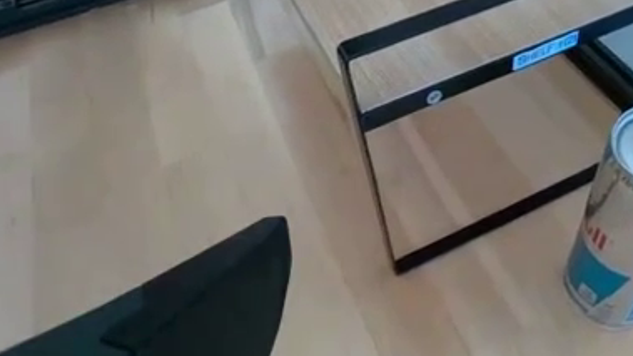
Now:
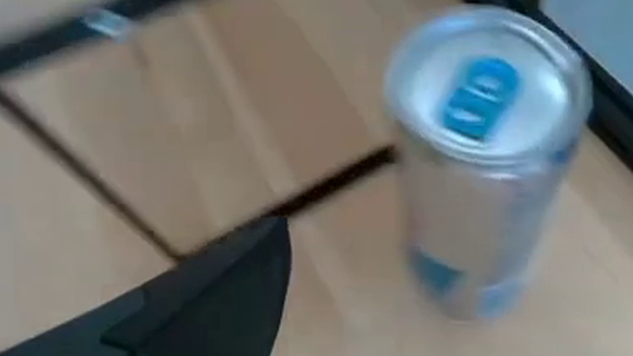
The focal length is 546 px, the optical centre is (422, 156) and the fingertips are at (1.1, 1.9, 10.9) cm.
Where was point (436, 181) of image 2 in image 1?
out of view
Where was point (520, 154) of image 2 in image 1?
out of view
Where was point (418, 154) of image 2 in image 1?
[626, 190]
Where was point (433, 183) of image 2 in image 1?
out of view
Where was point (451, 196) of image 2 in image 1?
out of view
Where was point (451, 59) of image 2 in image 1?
out of view
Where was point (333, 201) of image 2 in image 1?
[501, 229]
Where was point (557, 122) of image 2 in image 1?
out of view
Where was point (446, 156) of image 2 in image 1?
out of view
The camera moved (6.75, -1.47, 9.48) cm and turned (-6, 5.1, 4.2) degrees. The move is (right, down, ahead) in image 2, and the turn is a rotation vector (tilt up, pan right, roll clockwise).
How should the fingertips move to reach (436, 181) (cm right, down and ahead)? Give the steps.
Match in image 1: out of view, so can't triangulate
Depth by eye ≈ 14.8 cm
Right of the camera = (x - centre x) · depth / focal length = (436 - 422) · 14.8 / 546 = 0.4 cm
Down from the camera = (y - centre y) · depth / focal length = (181 - 156) · 14.8 / 546 = 0.7 cm
From the fingertips = (right, down, depth) - fingertips = (0.4, 0.7, 14.8) - (1.1, 1.9, 10.9) = (-0.7, -1.2, 3.9) cm
Would the fingertips close on that exact spot? no
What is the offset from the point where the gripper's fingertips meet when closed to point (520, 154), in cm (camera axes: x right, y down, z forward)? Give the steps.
Match in image 1: out of view, so can't triangulate
Depth by eye ≈ 13.3 cm
Right of the camera = (x - centre x) · depth / focal length = (520 - 422) · 13.3 / 546 = 2.4 cm
Down from the camera = (y - centre y) · depth / focal length = (154 - 156) · 13.3 / 546 = 0.0 cm
From the fingertips = (right, down, depth) - fingertips = (2.4, 0.0, 13.3) - (1.1, 1.9, 10.9) = (1.3, -1.9, 2.4) cm
Would the fingertips close on that exact spot? no
